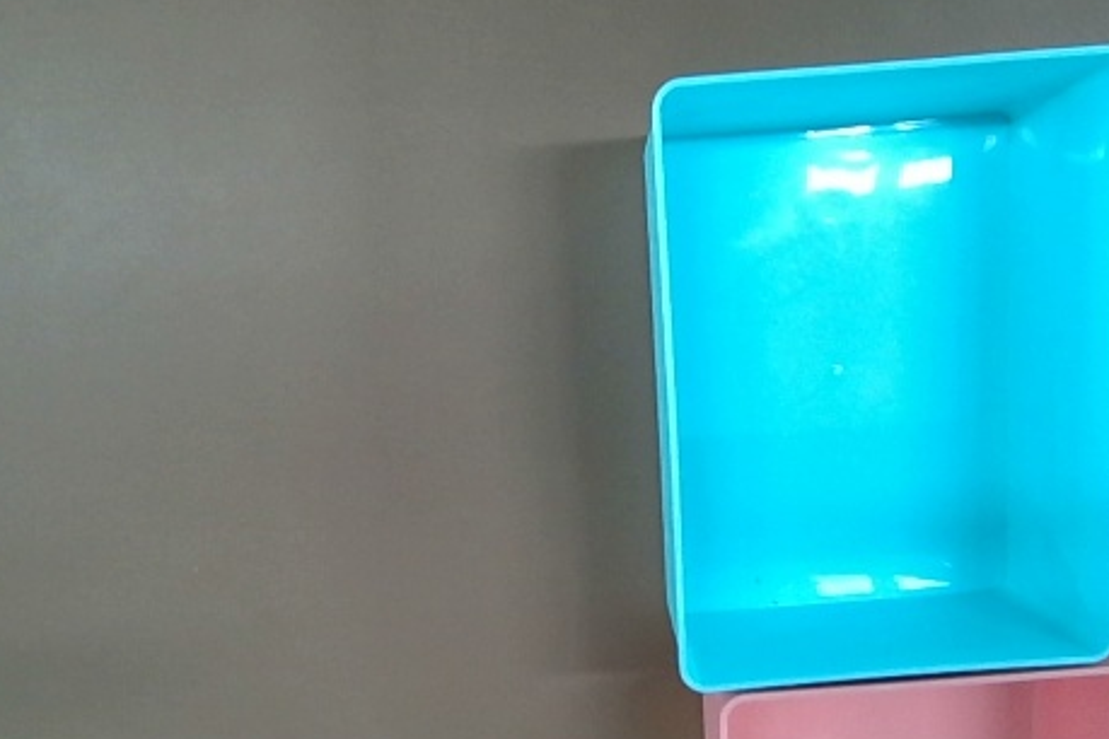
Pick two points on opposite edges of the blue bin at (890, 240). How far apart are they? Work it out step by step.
True size: about 32.3 cm
Edges: (889, 64), (919, 672)
Size in the image = sqrt((919 - 889)^2 + (672 - 64)^2) = 609 px
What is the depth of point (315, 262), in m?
0.571
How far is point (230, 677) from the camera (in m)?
0.612
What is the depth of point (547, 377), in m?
0.582
